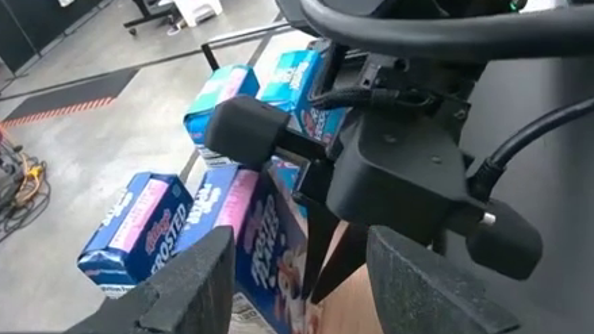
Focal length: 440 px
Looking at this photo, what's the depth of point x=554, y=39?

~7.6 cm.

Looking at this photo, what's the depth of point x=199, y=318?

~6.9 cm.

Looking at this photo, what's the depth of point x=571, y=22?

~7.5 cm.

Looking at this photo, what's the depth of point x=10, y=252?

~213.2 cm.

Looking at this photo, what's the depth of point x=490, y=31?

~8.1 cm.

